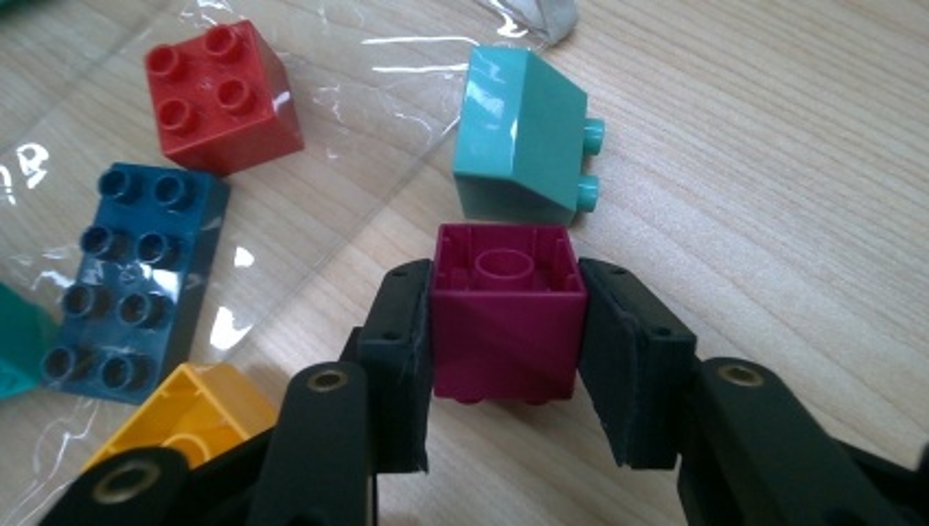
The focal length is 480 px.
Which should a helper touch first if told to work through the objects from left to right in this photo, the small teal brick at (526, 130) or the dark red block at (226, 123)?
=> the dark red block
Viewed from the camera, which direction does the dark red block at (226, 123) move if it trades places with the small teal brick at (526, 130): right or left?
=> right
